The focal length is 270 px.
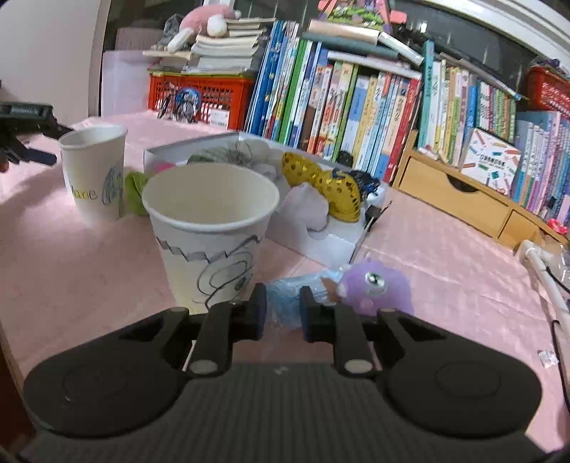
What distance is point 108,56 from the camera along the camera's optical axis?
499 millimetres

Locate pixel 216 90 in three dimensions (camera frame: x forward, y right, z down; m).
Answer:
(0.569, -0.161, -0.332)

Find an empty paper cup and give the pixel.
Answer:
(210,228)

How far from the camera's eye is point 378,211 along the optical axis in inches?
11.64

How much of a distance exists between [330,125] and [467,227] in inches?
14.04

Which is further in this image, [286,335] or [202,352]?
[286,335]

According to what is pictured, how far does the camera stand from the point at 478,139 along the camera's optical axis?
378mm

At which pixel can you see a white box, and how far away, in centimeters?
(321, 242), 23.3 centimeters

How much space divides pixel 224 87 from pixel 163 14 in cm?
41.9

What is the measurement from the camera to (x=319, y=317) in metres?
0.092

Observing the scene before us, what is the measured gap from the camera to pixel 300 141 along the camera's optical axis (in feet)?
1.917

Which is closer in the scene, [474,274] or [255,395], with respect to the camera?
[255,395]

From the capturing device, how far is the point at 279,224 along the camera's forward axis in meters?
0.248

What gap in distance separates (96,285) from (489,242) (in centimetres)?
57.2

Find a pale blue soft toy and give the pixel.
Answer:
(285, 303)

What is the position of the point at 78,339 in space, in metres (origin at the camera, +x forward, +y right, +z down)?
(0.123, -0.133, 0.074)

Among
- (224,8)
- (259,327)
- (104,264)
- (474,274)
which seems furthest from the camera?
(224,8)

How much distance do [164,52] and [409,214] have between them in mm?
695

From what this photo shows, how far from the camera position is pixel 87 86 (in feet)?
1.588

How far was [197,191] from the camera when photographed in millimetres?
160
